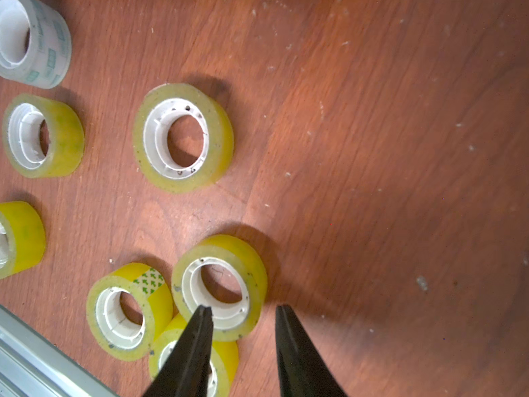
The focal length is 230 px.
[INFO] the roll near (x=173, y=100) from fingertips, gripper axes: left 3.6 cm, up 7.6 cm, forward 5.0 cm
